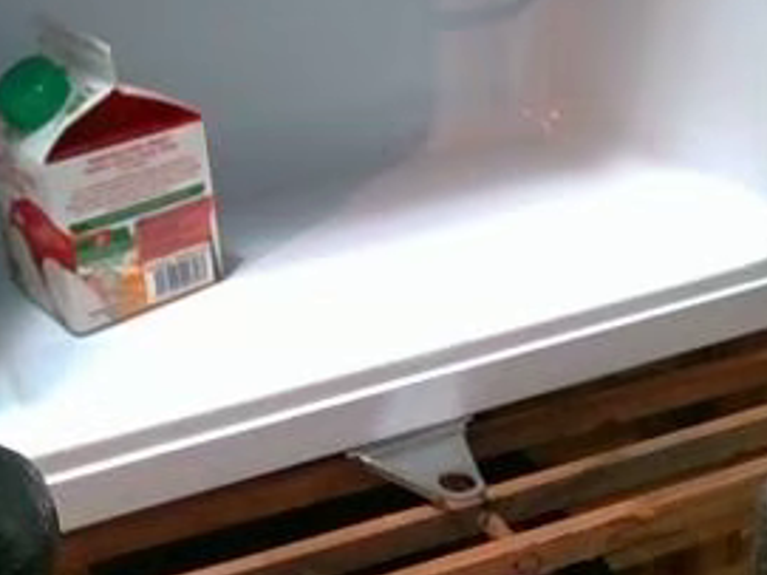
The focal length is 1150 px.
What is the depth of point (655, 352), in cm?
45.4
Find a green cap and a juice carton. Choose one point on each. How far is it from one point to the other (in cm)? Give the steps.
Green cap: at (38, 89), depth ≈ 42.0 cm
Juice carton: at (100, 165), depth ≈ 41.9 cm
Difference in the image plane ≈ 3.6 cm
Depth difference = 42.0 - 41.9 = 0.1 cm
Distance = √(difference in the image plane² + depth difference²) = √(3.6² + 0.1²) = 3.6 cm
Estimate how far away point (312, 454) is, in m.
0.42
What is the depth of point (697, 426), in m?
0.44
